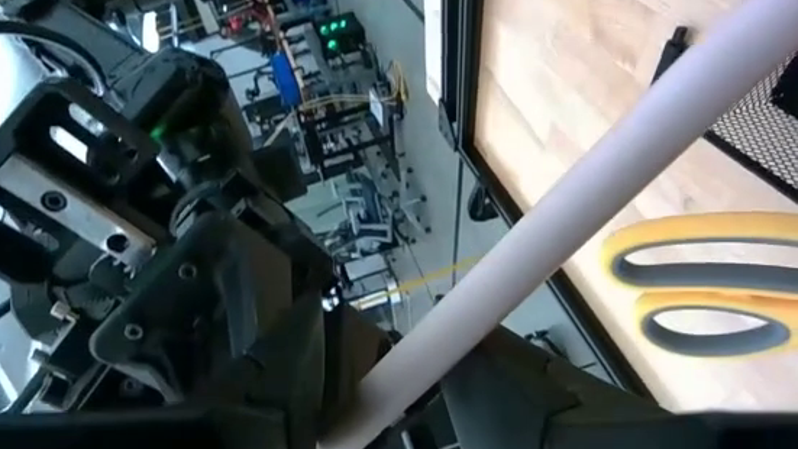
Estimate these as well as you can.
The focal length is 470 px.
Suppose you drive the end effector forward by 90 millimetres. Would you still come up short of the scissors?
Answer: No.
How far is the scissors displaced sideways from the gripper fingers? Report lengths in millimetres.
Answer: Right: 125 millimetres.
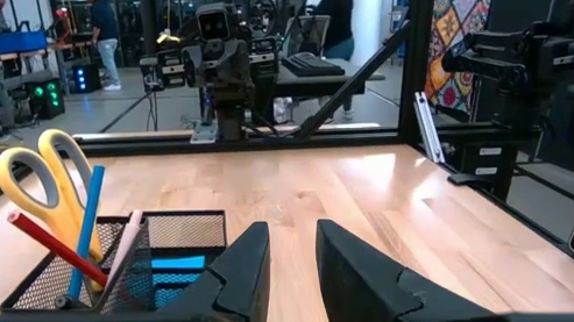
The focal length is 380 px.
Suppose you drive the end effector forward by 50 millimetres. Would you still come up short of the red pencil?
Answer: Yes.
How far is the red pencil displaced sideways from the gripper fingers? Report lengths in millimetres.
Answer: Left: 131 millimetres.
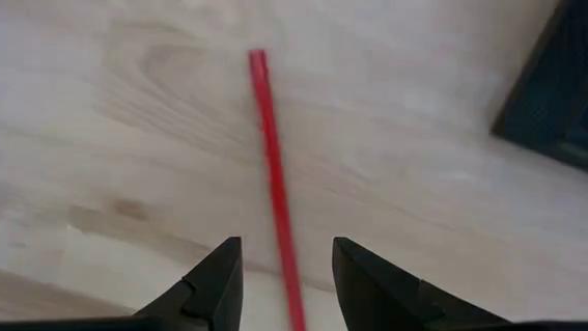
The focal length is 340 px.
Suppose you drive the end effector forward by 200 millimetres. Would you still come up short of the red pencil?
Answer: No.
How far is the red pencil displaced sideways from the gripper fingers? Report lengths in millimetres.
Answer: Left: 11 millimetres.
